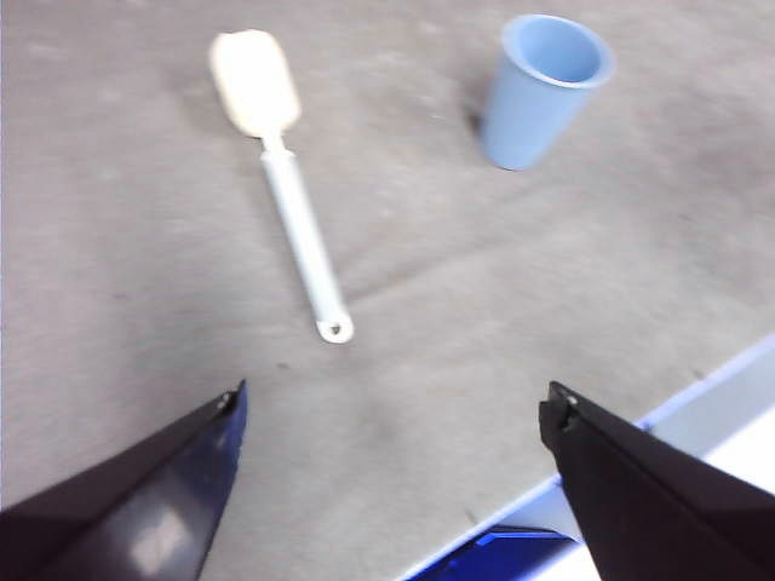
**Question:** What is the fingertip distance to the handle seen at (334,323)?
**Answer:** 25.9 centimeters

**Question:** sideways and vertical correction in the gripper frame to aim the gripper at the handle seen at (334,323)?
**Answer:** left 4.4 centimeters; down 8.5 centimeters

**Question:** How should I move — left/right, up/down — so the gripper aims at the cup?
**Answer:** right 12.7 centimeters; up 9.0 centimeters

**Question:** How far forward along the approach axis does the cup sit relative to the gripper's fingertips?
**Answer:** 36.4 centimeters

